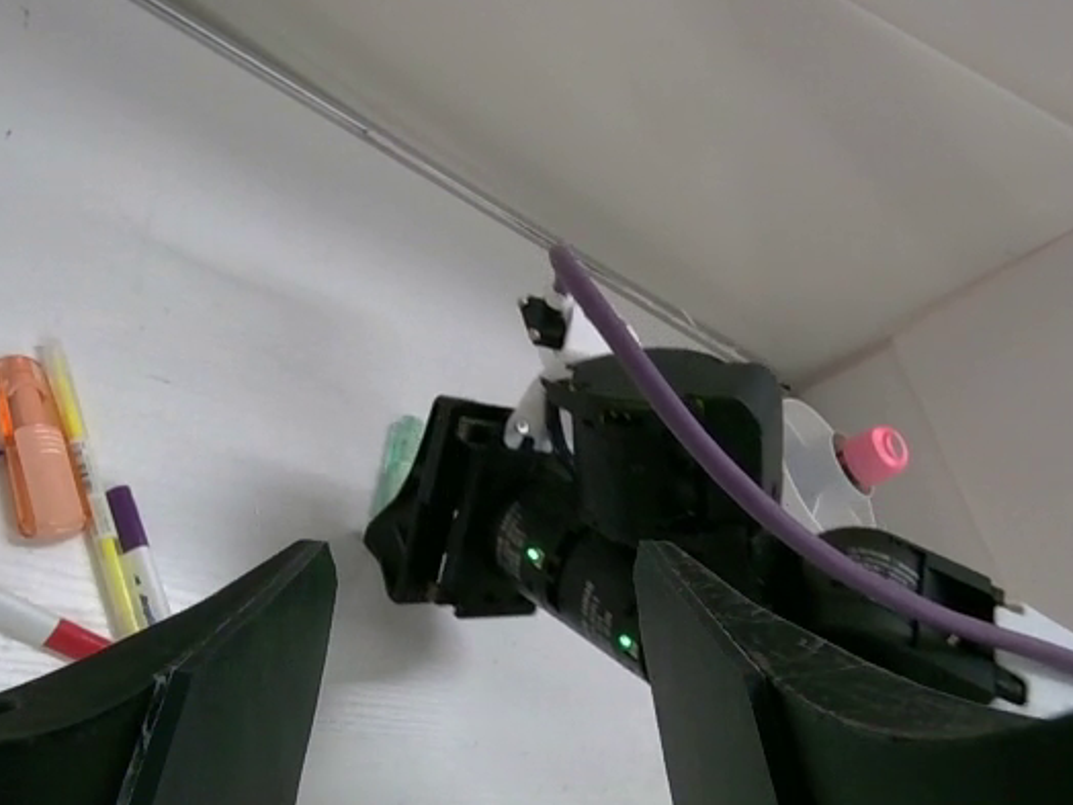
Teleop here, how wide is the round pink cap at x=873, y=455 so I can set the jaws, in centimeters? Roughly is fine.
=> Around 5 centimeters, I'd say.
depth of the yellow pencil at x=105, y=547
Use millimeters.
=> Approximately 340 millimeters.
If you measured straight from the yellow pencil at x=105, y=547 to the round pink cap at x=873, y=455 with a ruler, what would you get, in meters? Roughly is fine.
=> Estimated: 0.54 meters.
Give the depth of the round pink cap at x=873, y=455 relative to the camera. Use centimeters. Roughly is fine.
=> It's 63 centimeters away.
